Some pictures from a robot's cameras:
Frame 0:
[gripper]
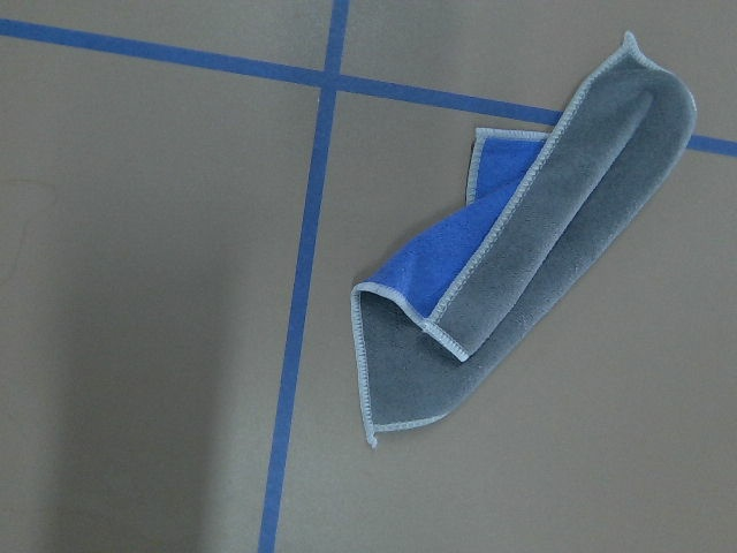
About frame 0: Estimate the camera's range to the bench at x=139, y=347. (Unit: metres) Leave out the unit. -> 0.326
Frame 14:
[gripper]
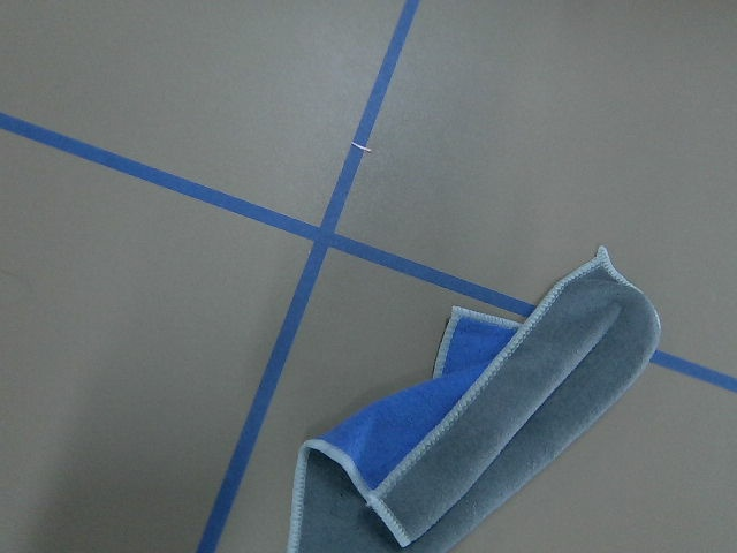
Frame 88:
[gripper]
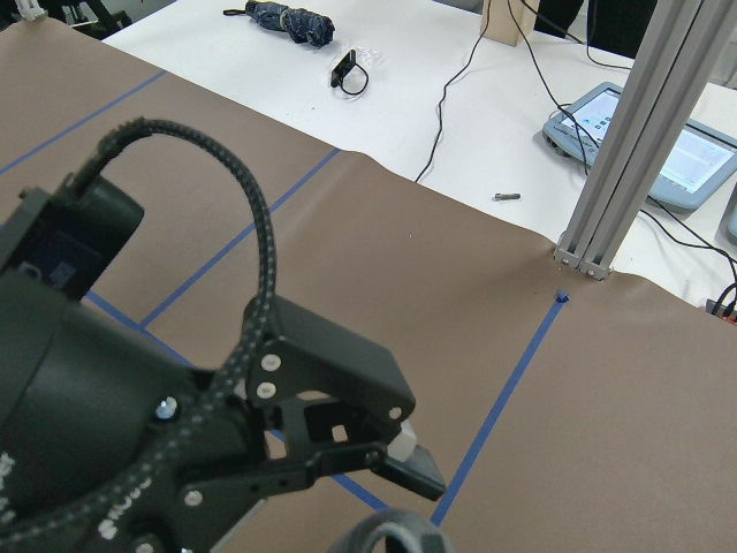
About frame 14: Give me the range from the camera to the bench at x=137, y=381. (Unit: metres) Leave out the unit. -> 0.317
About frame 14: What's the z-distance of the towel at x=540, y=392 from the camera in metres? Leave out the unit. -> 0.333
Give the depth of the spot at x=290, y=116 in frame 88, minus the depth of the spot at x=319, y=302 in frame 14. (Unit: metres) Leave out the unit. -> 0.709
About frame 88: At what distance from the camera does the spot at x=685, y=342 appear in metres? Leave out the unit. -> 0.607
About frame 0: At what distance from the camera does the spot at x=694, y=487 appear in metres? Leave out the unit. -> 0.365
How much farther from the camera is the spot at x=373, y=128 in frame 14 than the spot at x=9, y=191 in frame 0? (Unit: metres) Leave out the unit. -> 0.062
